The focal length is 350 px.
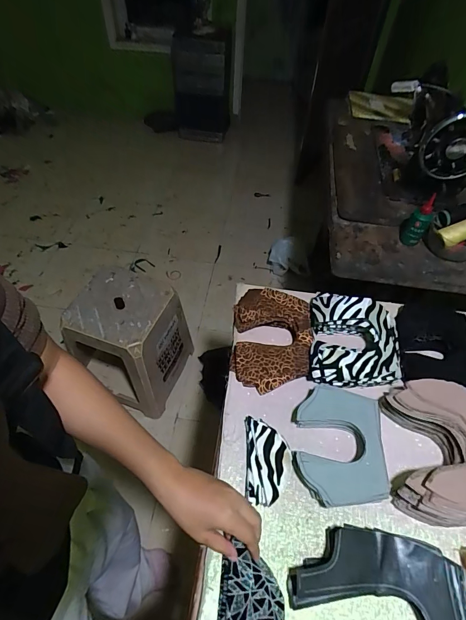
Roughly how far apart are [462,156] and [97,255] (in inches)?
58.74

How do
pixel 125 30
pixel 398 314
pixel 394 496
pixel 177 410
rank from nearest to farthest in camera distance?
pixel 394 496, pixel 398 314, pixel 177 410, pixel 125 30

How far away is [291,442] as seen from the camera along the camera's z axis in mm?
520

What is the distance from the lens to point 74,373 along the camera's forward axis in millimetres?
385

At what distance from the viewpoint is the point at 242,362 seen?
1.883ft

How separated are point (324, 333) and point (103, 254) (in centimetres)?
136.5

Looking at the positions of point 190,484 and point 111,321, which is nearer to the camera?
point 190,484

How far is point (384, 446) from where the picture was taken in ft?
1.711

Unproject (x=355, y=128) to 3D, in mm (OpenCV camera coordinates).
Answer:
(364, -538, 1043)

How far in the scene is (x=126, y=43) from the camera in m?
2.248

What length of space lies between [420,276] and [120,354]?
2.572ft

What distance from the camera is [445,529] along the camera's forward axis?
454 mm

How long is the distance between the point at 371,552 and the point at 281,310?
35.8cm

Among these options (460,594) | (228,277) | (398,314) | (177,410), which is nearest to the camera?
(460,594)

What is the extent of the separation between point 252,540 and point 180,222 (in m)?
1.627

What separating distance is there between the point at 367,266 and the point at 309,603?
0.584m

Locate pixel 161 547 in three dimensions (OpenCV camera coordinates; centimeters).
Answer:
(-20.6, 68.4, 101.0)

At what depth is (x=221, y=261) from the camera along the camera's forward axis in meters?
1.748

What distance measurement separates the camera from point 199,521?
14.84 inches

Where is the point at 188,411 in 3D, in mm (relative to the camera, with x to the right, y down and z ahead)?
(-161, 365, 1262)

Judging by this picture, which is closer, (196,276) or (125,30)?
(196,276)

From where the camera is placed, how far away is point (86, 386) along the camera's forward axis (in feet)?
1.273
